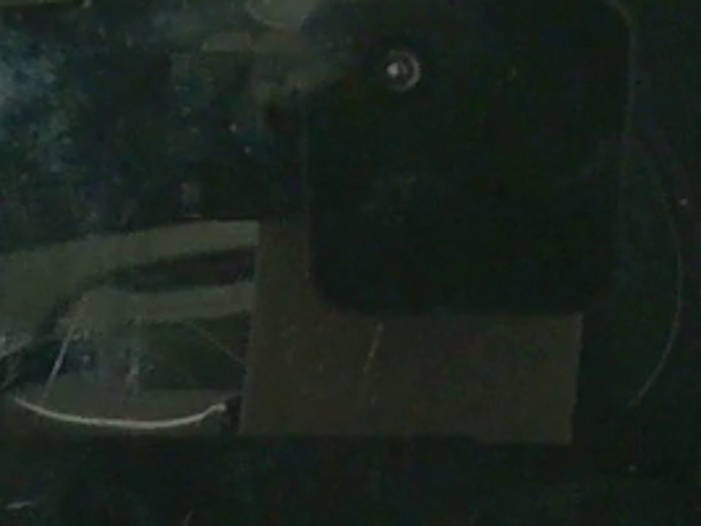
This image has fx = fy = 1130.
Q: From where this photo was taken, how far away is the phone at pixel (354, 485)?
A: about 3.1 inches
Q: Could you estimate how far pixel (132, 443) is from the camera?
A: about 3.1 inches
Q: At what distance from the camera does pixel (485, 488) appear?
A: about 3.1 inches
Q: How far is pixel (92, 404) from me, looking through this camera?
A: about 3.1 inches
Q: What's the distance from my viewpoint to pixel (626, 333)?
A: about 3.0 inches
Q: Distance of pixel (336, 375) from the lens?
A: about 3.1 inches
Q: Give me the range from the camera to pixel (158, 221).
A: about 3.0 inches
